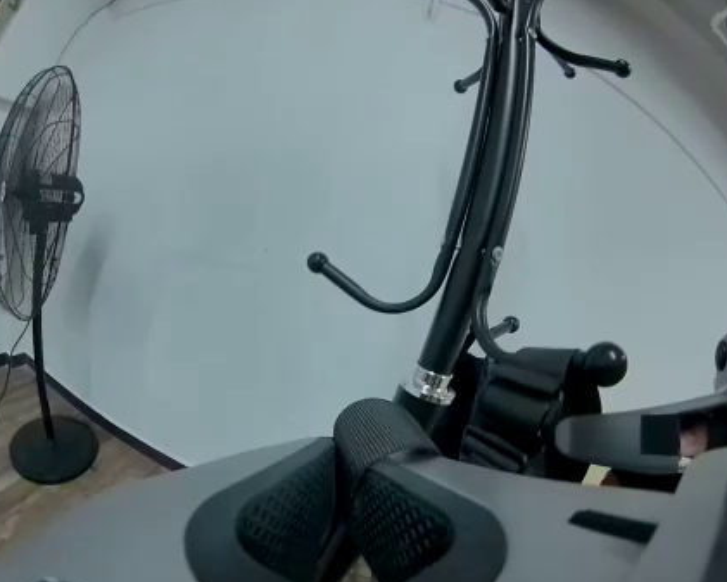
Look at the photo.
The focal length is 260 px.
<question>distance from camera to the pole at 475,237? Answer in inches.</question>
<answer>8.2</answer>
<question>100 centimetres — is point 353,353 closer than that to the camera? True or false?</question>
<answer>true</answer>
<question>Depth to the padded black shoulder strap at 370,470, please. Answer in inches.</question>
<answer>3.1</answer>
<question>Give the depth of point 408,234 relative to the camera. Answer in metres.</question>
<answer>0.789</answer>
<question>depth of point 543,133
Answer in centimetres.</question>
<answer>78.0</answer>
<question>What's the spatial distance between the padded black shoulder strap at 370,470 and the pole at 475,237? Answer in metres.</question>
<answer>0.189</answer>
